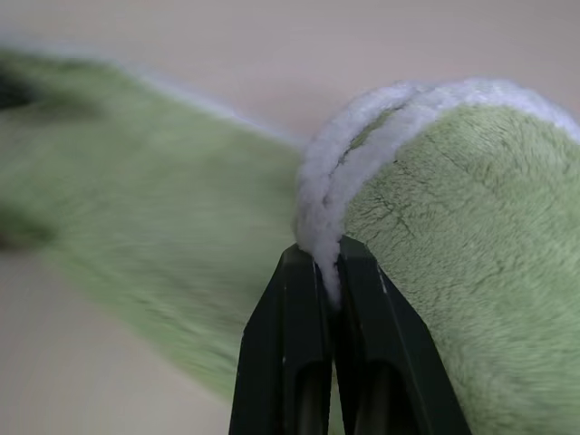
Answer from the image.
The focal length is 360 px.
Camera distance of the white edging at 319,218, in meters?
Roughly 0.080 meters.

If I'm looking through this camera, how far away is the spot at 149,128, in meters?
It's roughly 0.190 meters from the lens.

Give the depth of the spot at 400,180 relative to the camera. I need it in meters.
It's roughly 0.102 meters from the lens.

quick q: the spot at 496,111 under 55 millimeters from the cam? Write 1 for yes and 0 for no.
0

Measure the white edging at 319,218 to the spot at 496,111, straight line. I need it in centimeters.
It comes to 6.4 centimeters.

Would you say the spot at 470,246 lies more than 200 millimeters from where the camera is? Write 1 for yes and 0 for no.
0

